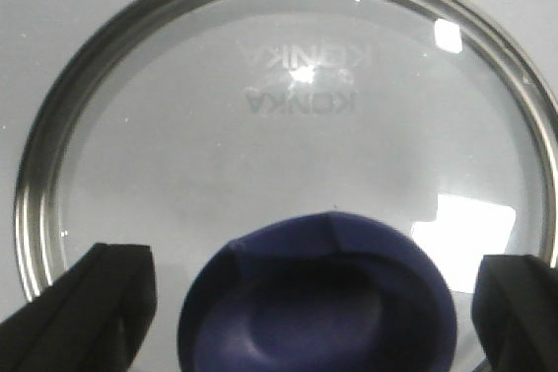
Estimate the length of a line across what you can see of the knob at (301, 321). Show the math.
Physical size ≈ 6.0 cm
Edge pixels: (179, 321), (455, 321)
Size in pixels = 455 − 179 = 276 px
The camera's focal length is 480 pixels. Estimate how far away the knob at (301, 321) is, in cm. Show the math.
Distance = focal length × physical size ÷ size in pixels = 480 × 6.0 ÷ 276 = 10.4 cm
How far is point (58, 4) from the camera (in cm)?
14.1
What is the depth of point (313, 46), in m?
0.148
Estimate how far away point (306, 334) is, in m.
0.115
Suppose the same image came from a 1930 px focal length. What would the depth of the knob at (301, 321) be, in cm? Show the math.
Distance = focal length × physical size ÷ size in pixels = 1930 × 6.0 ÷ 276 = 42.0 cm
